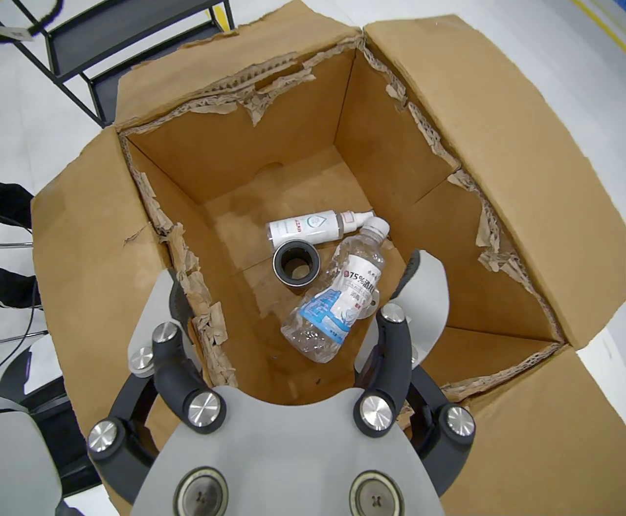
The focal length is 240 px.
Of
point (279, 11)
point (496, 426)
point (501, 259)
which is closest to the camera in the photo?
point (496, 426)

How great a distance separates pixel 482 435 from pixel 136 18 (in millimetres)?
1431

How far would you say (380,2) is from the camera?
1258 mm

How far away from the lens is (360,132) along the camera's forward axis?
0.262 metres

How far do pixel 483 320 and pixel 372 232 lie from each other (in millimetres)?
142

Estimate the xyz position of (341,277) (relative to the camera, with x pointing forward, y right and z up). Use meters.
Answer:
(0.256, 0.049, -0.026)

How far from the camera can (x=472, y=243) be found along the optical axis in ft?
0.601

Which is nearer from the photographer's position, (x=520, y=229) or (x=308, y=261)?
(x=520, y=229)

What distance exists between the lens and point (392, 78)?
0.620 ft

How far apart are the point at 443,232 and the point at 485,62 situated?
158 millimetres

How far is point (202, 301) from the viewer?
17.9cm

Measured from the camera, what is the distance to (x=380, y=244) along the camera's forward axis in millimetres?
301

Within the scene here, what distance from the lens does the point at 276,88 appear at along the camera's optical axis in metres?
0.205

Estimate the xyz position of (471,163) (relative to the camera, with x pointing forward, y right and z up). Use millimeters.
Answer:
(167, 135, 69)

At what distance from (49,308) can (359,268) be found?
26.4 cm

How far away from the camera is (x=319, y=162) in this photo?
0.341m

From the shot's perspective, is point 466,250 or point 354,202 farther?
point 354,202

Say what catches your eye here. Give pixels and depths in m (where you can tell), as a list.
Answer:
- crumpled clear plastic bottle (338,297)
- black ring (295,263)
- white spray bottle (305,226): 0.288 m
